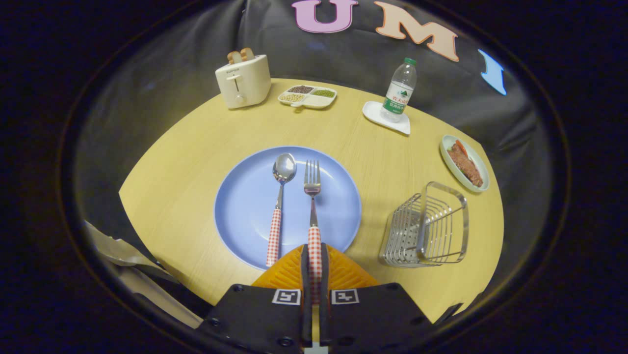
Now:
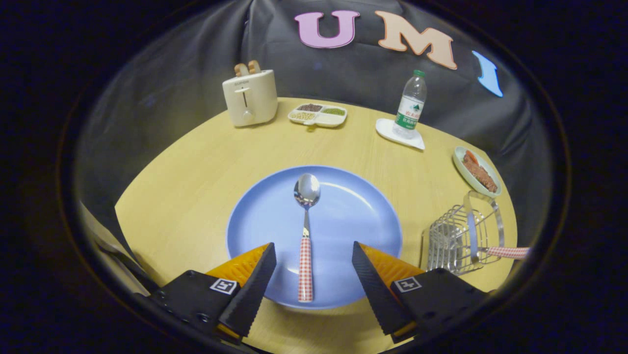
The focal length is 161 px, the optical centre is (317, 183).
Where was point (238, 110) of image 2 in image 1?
[231, 94]
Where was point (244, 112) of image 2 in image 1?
[236, 96]
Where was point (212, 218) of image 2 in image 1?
[205, 193]
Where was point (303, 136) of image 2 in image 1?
[290, 117]
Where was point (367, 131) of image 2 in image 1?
[353, 113]
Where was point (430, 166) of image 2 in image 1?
[412, 152]
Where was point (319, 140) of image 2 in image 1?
[304, 121]
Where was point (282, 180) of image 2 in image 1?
[265, 158]
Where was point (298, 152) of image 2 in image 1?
[283, 133]
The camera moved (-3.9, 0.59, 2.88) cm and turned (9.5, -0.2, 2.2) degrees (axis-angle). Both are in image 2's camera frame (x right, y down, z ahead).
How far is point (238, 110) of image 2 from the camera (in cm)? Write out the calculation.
In image 1: (231, 94)
Lens distortion: too large to triangulate
Estimated depth: about 35.1 cm
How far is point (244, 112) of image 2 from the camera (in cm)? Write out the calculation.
In image 1: (236, 96)
Lens distortion: too large to triangulate
Estimated depth: about 35.9 cm
